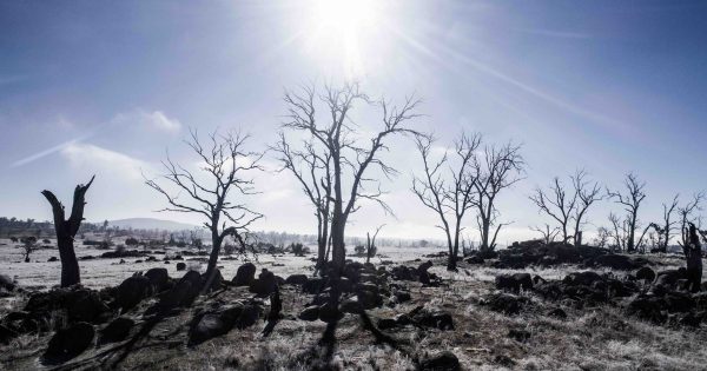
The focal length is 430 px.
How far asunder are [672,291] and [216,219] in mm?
18933

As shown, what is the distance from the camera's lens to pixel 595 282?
17.4 meters

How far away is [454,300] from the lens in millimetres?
15836

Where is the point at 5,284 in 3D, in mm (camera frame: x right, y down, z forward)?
(-15573, 4427, 19219)

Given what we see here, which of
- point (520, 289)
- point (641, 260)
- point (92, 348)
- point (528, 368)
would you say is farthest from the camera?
point (641, 260)

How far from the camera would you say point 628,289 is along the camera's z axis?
55.2ft

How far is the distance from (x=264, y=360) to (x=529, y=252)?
31782 millimetres

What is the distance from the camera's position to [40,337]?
11.7 m

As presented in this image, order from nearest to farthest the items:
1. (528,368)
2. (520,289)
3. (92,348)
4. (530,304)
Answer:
(528,368) < (92,348) < (530,304) < (520,289)

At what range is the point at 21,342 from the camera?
36.3ft

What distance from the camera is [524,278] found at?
1798 cm

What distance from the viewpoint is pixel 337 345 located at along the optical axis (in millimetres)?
10320

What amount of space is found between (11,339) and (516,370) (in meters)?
12.6

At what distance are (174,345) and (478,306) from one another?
31.0 feet

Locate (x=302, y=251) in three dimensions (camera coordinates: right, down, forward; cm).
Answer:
(-784, 1010, 6575)

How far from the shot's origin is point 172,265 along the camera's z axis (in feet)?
122

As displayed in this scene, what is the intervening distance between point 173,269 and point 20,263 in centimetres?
1607

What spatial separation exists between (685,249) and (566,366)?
16.1 meters

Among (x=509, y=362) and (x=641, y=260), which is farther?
(x=641, y=260)

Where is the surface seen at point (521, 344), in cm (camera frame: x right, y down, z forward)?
(394, 373, 1007)

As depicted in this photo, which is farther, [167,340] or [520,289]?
[520,289]

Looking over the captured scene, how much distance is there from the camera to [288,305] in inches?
598
